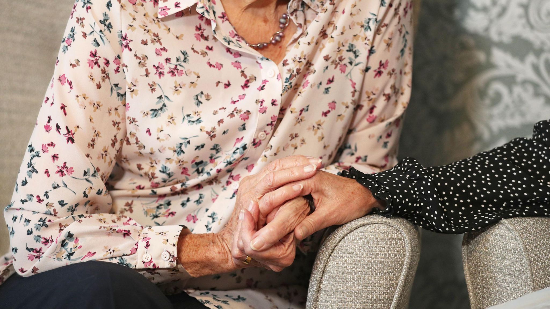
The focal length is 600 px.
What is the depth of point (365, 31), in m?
0.98
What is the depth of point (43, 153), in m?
0.81
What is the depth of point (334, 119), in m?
0.98
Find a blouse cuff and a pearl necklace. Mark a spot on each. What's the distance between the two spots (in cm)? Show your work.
Blouse cuff: at (159, 246), depth ≈ 80.9 cm
Pearl necklace: at (275, 36), depth ≈ 95.8 cm
Difference across the image ≈ 34.9 cm
Depth difference = 95.8 - 80.9 = 14.9 cm
Total distance = √(difference across the image² + depth difference²) = √(34.9² + 14.9²) = 37.9 cm
